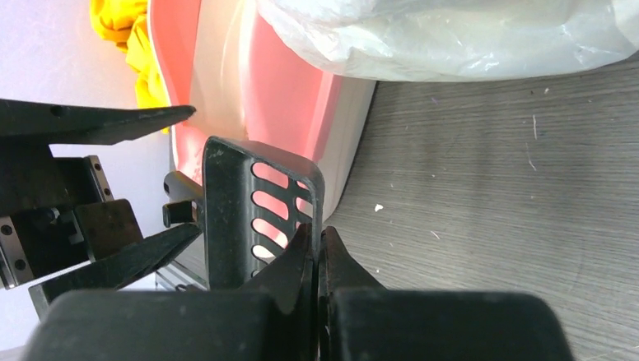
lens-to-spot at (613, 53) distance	11.6 cm.
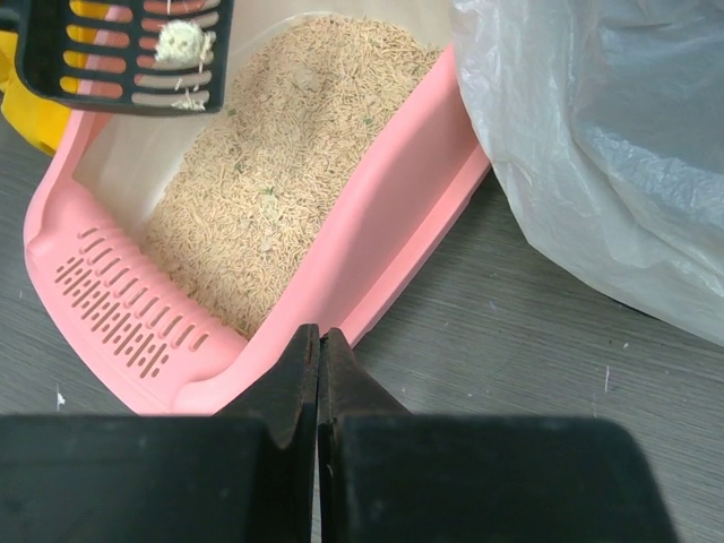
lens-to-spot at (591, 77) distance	16.3 cm.
